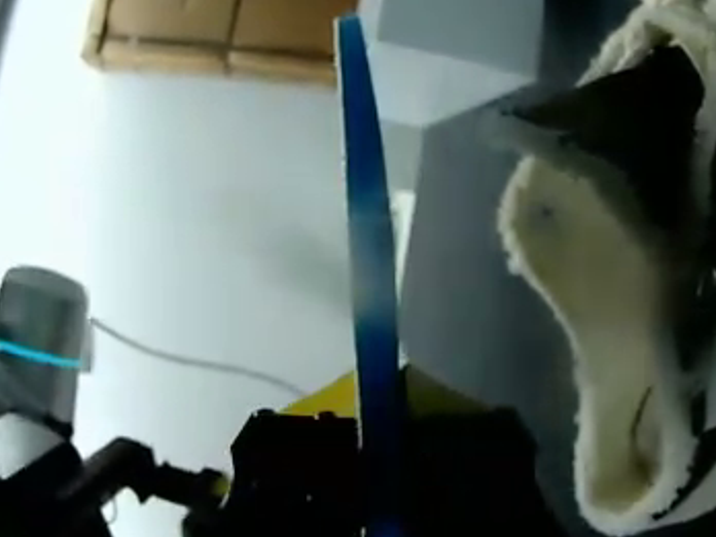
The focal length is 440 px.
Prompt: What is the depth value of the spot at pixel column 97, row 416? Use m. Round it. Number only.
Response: 1.58

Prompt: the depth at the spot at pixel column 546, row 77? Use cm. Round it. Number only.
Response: 30

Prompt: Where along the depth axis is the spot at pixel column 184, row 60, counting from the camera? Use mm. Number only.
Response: 1274

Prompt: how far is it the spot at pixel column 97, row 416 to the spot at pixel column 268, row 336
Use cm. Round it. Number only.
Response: 89

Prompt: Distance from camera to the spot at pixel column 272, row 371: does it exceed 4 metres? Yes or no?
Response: No

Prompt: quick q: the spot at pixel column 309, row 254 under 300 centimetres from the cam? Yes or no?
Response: Yes

